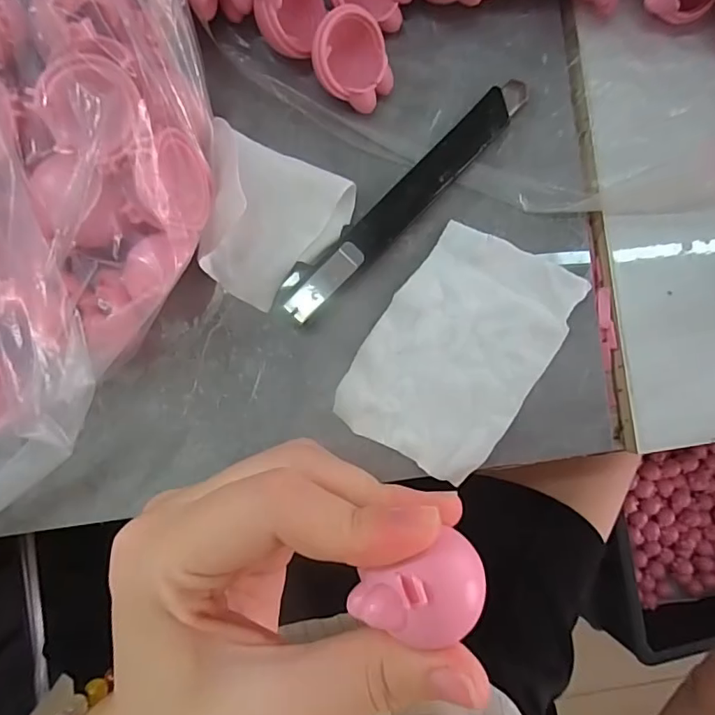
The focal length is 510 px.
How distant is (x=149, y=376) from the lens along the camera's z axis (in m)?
0.187

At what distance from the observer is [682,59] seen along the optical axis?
21.9 cm

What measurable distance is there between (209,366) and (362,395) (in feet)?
0.194

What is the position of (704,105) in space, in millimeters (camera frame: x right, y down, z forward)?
(149, -108, 217)

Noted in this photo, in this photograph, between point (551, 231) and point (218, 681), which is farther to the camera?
point (551, 231)

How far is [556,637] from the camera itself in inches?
16.44

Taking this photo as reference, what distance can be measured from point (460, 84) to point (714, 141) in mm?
111

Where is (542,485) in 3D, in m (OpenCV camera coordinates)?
(0.157, 0.108, 0.427)

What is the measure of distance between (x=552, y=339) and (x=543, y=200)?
0.191 feet

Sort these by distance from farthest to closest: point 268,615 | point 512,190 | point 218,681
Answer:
point 512,190 > point 268,615 > point 218,681

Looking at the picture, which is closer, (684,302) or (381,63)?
(381,63)

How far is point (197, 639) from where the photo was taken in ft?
0.411

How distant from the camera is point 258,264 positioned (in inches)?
7.46

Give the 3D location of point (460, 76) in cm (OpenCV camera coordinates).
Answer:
(4.2, -11.5, 20.7)

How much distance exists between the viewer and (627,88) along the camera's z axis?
21.6cm

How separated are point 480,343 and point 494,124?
0.286ft

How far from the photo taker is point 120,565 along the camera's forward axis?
0.126 metres

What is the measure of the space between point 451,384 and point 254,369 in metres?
0.077

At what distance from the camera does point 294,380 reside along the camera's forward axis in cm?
19.4

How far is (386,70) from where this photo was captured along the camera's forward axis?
7.56 inches

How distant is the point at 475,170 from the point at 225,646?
18.6 cm

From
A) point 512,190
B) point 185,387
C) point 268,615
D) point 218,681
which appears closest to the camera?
point 218,681

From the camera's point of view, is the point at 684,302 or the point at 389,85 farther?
the point at 684,302
